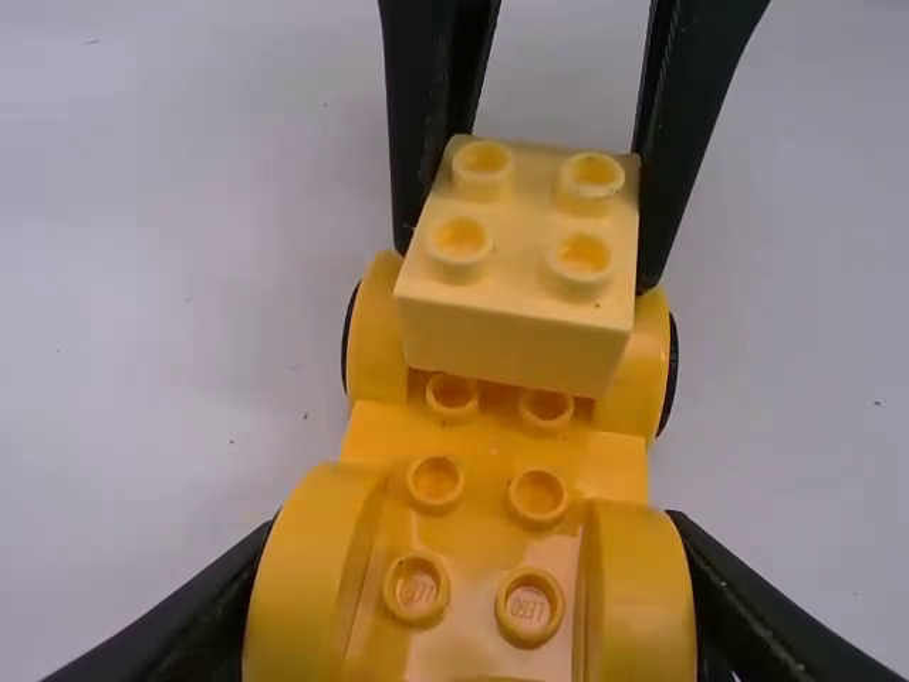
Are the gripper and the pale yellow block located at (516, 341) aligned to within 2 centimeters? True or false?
false
